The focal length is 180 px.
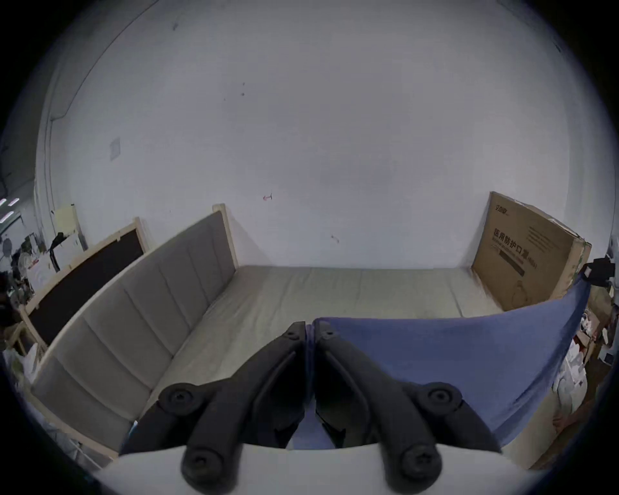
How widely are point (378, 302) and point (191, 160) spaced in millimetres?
1200

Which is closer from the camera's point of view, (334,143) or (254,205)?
(334,143)

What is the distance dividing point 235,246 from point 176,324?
0.574 m

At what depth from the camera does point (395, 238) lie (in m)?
0.884

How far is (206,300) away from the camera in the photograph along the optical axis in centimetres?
72.3

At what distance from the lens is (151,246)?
1137 millimetres

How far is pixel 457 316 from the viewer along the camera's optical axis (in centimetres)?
58.0

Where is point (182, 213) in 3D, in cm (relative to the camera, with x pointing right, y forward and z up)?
(-79.8, 96.4, 22.0)

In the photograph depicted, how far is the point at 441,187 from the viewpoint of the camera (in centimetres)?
72.6

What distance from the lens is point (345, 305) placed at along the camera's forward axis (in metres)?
0.726

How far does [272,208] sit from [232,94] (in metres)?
0.638

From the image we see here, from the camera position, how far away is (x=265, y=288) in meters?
0.861

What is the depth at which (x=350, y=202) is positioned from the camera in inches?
32.77

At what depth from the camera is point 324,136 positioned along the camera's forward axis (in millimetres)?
708

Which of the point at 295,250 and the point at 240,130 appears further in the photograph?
the point at 295,250

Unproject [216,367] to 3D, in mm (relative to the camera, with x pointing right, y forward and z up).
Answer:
(-309, 474, -397)

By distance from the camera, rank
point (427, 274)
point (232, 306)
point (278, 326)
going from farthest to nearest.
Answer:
point (427, 274)
point (232, 306)
point (278, 326)

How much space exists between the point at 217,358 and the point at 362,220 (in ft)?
2.795

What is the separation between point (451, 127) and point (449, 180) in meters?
0.274

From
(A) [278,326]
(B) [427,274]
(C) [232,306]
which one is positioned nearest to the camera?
(A) [278,326]

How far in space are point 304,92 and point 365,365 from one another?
92.3 cm

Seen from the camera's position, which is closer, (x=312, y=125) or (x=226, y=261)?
(x=312, y=125)

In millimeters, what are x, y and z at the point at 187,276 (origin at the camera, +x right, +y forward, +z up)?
(-488, 623, -113)
